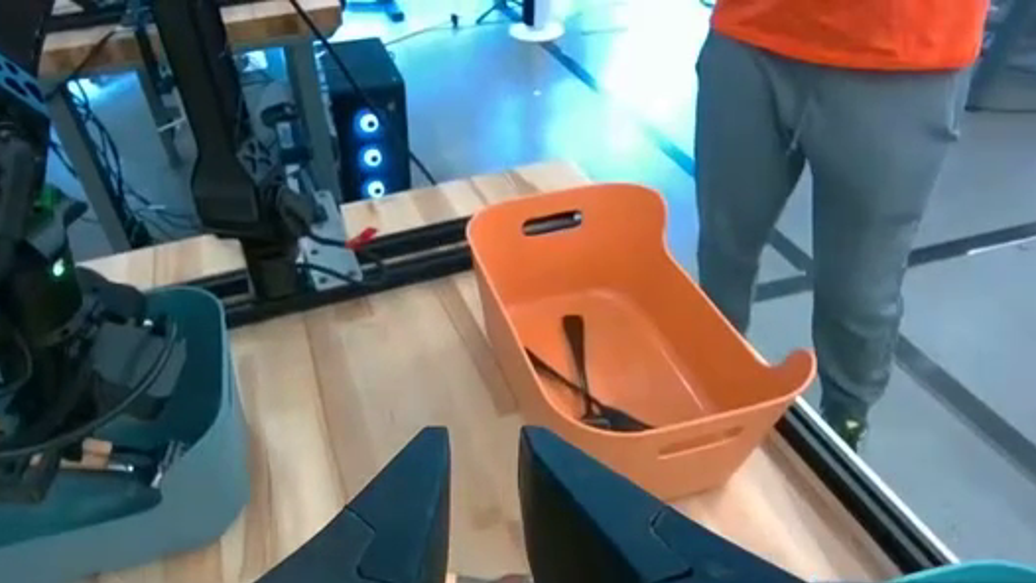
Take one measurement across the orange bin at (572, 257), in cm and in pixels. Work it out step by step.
Physical span ≈ 29.4 cm
Edge pixels: (495, 206), (742, 463)
Apparent span = √((742 - 495)² + (463 - 206)²) = 356 px
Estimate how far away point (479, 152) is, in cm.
264.5
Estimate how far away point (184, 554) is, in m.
0.476
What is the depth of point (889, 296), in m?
1.111
